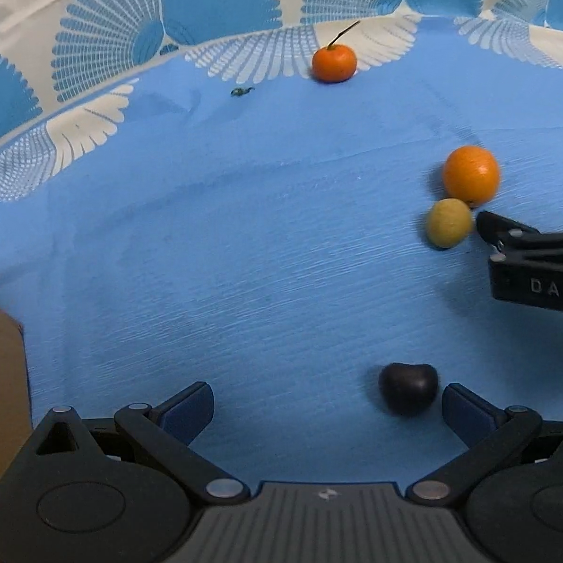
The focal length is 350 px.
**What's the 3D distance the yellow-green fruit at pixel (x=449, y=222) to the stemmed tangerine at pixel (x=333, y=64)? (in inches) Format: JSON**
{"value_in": 7.1}

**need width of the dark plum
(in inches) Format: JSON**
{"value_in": 1.0}

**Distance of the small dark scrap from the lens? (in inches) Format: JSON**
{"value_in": 10.1}

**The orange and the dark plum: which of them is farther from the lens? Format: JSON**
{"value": "orange"}

